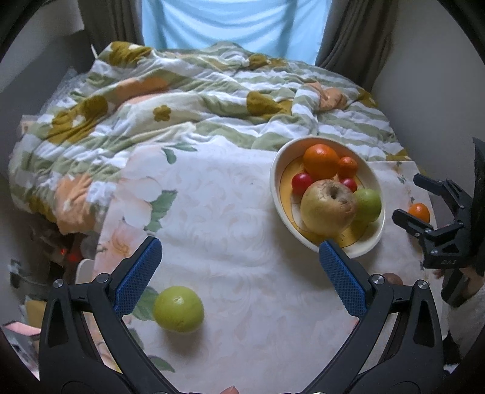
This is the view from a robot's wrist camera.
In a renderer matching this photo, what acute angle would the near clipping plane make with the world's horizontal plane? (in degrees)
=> 28 deg
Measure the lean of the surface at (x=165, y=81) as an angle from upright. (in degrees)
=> 20 deg
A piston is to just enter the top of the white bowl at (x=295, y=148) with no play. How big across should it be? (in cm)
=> 18.8 cm
